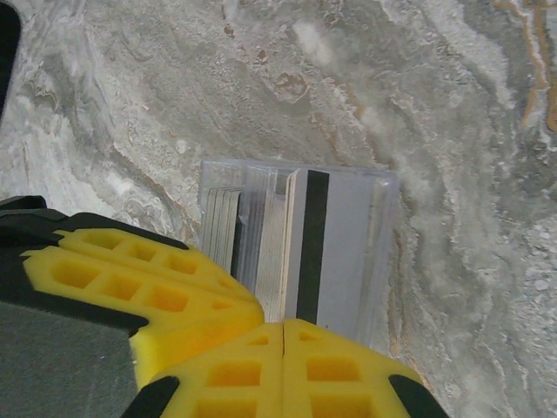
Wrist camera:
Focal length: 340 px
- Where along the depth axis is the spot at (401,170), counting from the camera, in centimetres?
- Around 15.7 centimetres
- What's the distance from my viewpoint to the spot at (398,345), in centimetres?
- Around 15.9 centimetres
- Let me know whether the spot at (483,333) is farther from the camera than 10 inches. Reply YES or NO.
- NO
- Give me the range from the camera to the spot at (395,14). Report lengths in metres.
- Around 0.158 metres
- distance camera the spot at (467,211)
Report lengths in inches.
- Around 5.6 inches
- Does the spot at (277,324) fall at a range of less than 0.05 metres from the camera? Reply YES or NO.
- NO
